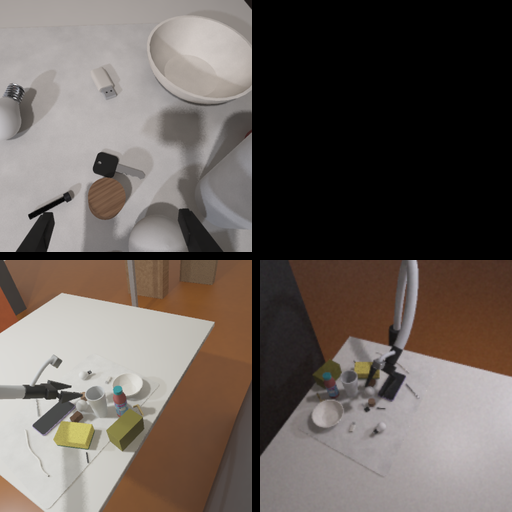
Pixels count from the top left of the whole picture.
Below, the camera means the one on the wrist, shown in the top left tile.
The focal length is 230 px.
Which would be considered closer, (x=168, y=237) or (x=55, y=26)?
(x=168, y=237)

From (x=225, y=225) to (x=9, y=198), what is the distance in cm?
17.6

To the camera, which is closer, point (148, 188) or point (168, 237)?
point (168, 237)

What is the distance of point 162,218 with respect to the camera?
0.531ft

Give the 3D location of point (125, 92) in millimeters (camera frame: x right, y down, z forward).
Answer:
(-1, -37, 251)

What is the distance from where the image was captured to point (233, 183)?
0.142 m

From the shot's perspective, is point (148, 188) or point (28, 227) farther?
point (148, 188)

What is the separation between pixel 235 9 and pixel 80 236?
374 mm

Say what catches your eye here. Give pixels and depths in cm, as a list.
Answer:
- ball (157, 235): 14.9 cm
- bolt (50, 205): 18.1 cm
- bowl (203, 60): 28.4 cm
- cup (244, 183): 13.1 cm
- cylinder (106, 198): 17.1 cm
- bulb (2, 115): 18.3 cm

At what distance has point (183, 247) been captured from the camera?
0.150 meters

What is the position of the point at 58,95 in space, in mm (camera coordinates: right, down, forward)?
(-73, -32, 237)

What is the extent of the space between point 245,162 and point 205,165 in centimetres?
9.5

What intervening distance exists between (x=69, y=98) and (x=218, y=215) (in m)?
0.173

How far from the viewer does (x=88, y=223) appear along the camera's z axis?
18.4cm

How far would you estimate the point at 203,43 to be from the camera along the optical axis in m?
0.282

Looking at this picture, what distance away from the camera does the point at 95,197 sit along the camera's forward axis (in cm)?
17.1

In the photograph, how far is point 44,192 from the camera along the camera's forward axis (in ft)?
0.624

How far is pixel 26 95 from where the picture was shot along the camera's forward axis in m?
0.232
